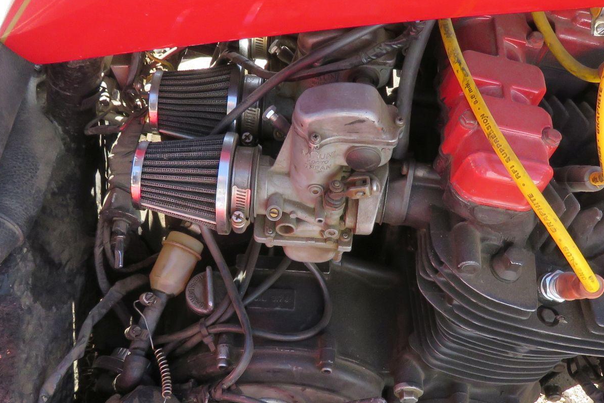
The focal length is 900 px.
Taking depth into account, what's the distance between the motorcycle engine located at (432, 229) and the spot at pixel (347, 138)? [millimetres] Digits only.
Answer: 111
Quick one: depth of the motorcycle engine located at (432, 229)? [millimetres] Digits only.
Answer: 660
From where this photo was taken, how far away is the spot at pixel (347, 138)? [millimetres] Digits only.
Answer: 588
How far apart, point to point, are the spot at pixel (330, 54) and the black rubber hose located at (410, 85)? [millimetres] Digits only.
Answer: 62
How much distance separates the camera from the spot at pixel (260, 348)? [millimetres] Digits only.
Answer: 738
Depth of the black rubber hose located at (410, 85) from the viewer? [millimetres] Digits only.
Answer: 644
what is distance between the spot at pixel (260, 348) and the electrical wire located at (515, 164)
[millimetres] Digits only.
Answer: 278
